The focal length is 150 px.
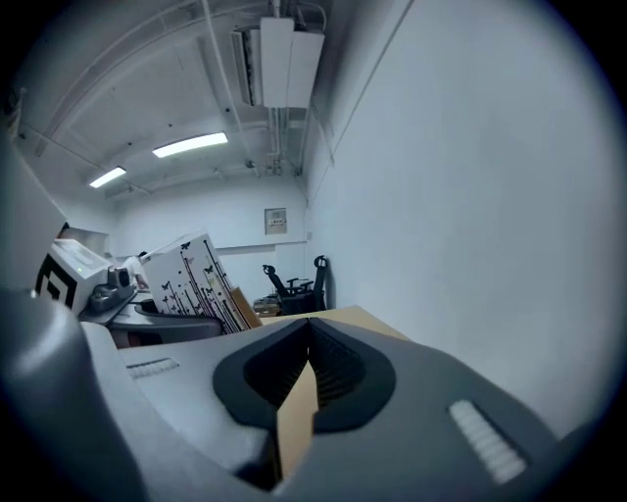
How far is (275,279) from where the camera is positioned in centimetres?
219.0

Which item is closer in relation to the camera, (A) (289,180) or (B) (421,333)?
(B) (421,333)

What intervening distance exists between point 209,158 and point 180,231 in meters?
1.722

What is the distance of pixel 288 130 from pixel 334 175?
146.7 cm

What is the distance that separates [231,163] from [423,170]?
3212mm

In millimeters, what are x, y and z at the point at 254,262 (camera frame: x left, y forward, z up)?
(1195, 2970, -316)

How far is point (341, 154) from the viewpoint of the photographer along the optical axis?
1148 millimetres

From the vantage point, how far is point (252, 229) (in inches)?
115.63

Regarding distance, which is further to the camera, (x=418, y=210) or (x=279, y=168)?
(x=279, y=168)

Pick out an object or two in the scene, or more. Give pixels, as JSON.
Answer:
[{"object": "card stand", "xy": [196, 273]}]

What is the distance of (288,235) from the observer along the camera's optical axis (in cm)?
301.7

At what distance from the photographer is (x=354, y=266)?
1.100 m

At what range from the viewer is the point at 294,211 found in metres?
3.051

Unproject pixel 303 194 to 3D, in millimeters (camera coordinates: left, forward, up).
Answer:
(179, 3084, 1130)

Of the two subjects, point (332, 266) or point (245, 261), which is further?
point (245, 261)

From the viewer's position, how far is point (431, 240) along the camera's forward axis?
0.434m

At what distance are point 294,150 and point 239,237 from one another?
6.696ft

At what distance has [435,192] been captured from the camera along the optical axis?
39.5 cm
